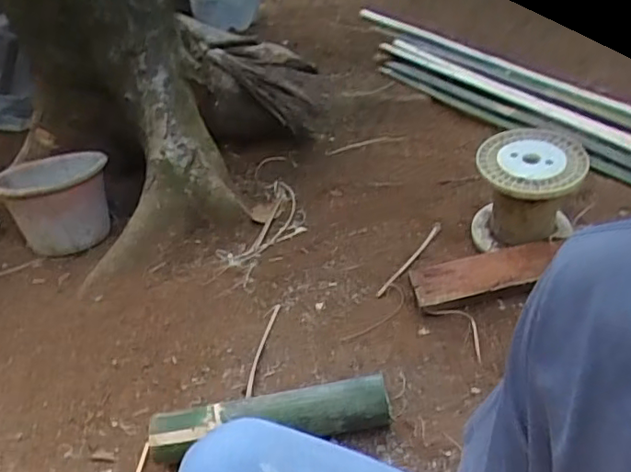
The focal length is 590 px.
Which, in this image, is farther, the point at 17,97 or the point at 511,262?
the point at 17,97

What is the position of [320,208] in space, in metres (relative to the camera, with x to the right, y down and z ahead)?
(0.013, -0.068, 1.465)

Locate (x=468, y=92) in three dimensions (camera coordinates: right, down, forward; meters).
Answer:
(0.479, -0.450, 1.839)

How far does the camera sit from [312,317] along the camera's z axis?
1.18 metres

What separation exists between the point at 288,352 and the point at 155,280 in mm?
407

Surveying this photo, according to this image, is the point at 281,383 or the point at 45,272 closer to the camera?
the point at 281,383

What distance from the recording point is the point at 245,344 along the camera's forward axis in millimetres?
1134

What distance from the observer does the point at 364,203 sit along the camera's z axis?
1461mm

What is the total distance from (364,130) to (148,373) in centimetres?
94.0

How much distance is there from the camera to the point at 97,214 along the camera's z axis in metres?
1.42

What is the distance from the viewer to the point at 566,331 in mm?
295

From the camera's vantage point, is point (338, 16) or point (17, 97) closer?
point (17, 97)

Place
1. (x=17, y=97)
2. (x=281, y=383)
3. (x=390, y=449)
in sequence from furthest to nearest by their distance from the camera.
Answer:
(x=17, y=97) > (x=281, y=383) > (x=390, y=449)

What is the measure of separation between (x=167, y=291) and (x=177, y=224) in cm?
20.5

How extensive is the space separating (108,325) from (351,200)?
0.64m

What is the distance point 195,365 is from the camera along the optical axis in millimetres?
1113

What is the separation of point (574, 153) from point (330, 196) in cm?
59.2

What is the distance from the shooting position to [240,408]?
0.92 m

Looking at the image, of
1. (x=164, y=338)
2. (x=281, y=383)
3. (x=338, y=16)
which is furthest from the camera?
(x=338, y=16)

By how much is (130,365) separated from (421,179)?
83.3cm

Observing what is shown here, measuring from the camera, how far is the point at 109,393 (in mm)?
1078

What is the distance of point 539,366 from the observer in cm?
30.6

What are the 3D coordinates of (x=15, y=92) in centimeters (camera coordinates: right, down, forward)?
(-110.4, -52.9, 216.4)
